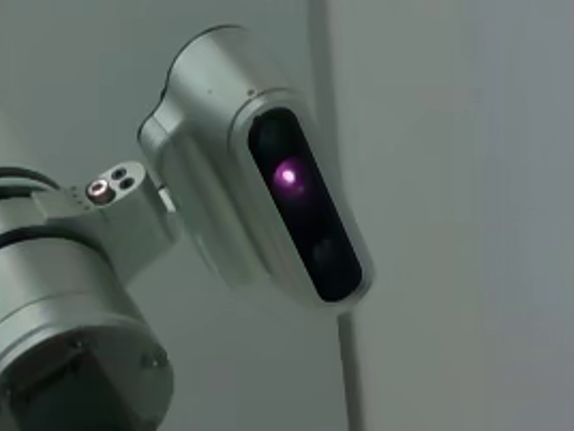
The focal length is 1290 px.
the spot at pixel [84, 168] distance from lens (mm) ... 1473
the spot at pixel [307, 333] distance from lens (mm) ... 1590
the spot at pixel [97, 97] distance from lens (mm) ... 1448
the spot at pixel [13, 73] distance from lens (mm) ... 1429
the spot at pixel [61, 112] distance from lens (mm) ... 1450
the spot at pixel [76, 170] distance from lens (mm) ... 1470
